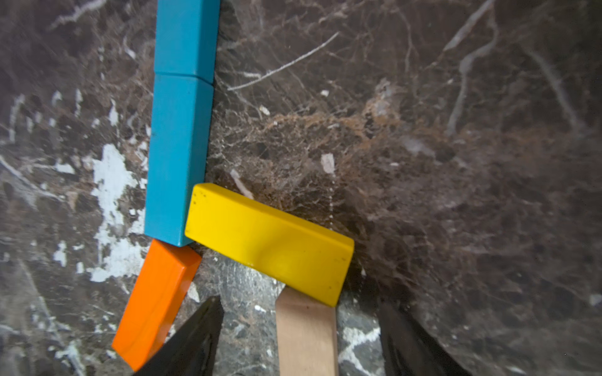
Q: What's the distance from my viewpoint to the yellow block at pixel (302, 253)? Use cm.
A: The yellow block at pixel (302, 253) lies at roughly 10.2 cm from the camera.
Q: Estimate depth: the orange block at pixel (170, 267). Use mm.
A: Looking through the camera, the orange block at pixel (170, 267) is about 127 mm away.
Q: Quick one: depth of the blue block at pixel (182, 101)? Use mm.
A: Along the camera's viewing axis, the blue block at pixel (182, 101) is 114 mm out.
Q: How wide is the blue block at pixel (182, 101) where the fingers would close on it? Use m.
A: The span of the blue block at pixel (182, 101) from edge to edge is 0.032 m.
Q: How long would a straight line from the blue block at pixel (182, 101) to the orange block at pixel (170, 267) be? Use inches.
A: Taking depth into account, the blue block at pixel (182, 101) and the orange block at pixel (170, 267) are 3.6 in apart.
